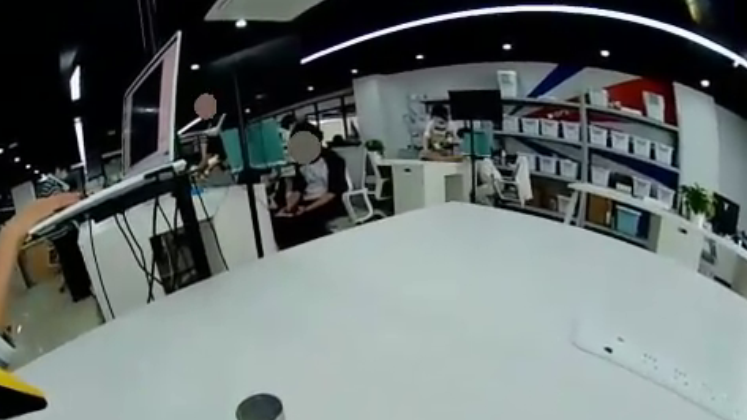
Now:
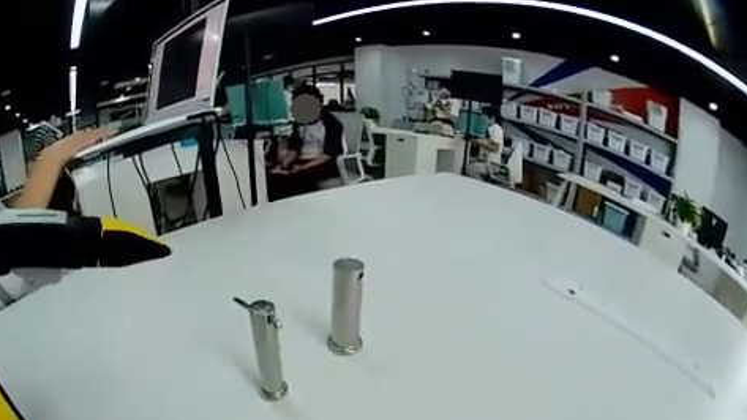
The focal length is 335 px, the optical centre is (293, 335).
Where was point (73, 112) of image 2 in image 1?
[81, 164]
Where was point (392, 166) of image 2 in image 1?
[401, 198]
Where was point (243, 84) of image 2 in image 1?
[237, 128]
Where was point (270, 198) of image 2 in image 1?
[278, 244]
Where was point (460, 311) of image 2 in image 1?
[461, 416]
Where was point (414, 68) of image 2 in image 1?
[413, 94]
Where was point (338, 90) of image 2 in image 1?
[342, 125]
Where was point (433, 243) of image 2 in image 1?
[433, 304]
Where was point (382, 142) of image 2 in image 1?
[389, 174]
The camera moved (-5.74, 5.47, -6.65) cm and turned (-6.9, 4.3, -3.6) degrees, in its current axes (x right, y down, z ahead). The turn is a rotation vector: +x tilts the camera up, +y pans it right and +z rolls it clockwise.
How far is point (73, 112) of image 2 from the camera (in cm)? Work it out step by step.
Same point in image 1: (81, 164)
Lens distortion: too large to triangulate
Depth by eye ~ 304.3 cm
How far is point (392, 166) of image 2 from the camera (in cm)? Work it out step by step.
Same point in image 1: (401, 198)
Lens distortion: too large to triangulate
Depth by eye ~ 299.5 cm
